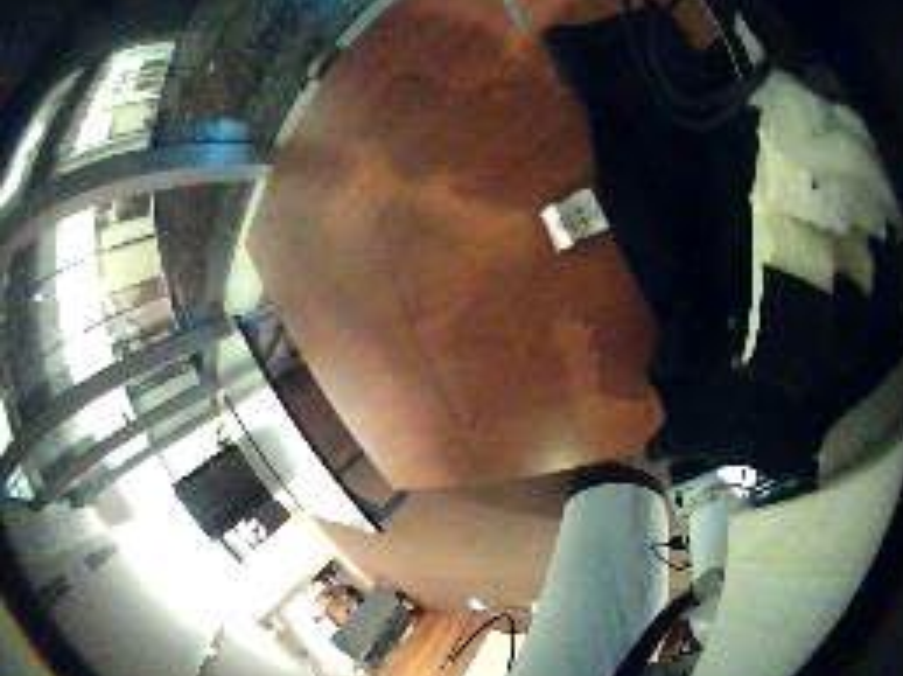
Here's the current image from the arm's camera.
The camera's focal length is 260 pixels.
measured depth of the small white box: 18.8 cm
